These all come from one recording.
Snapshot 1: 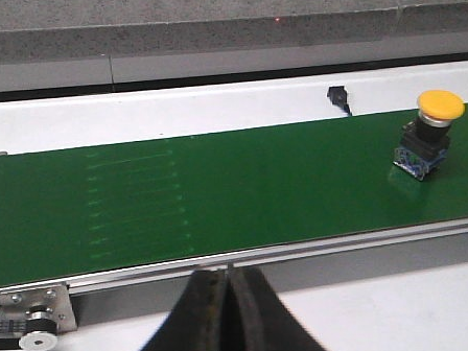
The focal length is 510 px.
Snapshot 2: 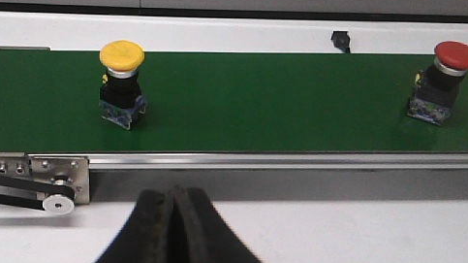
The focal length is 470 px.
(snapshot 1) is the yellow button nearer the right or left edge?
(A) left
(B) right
B
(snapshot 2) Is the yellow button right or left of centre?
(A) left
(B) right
A
